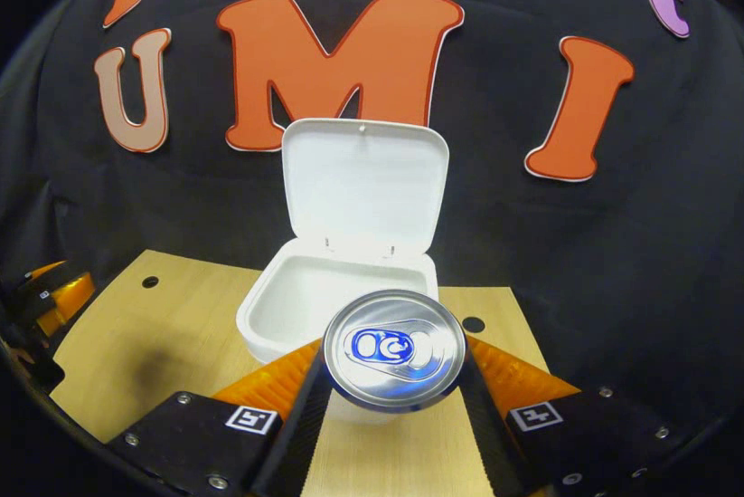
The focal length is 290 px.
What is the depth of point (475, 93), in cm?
36.1
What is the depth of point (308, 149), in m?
0.300
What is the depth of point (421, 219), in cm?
34.6
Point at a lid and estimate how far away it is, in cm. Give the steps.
Pixel: (364, 167)
Endpoints: (284, 180), (443, 189)
Apparent size = √((443 - 284)² + (189 - 180)²) = 159 px
Physical size ≈ 18.5 cm
Depth = focal length × physical size / apparent size = 290 × 18.5 / 159 = 33.7 cm
